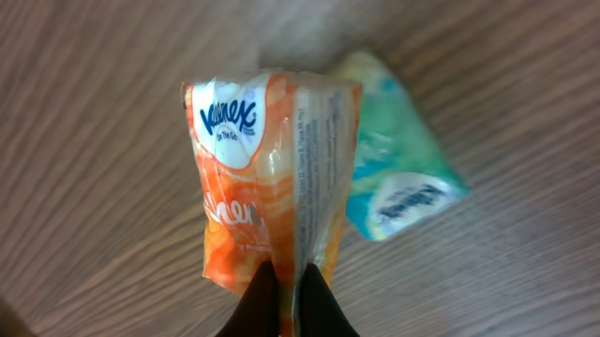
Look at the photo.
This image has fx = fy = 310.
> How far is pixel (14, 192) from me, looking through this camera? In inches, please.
8.0 inches
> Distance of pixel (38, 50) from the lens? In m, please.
0.161 metres
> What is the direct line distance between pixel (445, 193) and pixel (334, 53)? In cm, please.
7.8 centimetres
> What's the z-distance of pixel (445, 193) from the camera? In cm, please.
12.6 centimetres
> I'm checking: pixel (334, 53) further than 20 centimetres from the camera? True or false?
false
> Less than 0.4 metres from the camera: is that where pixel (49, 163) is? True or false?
true
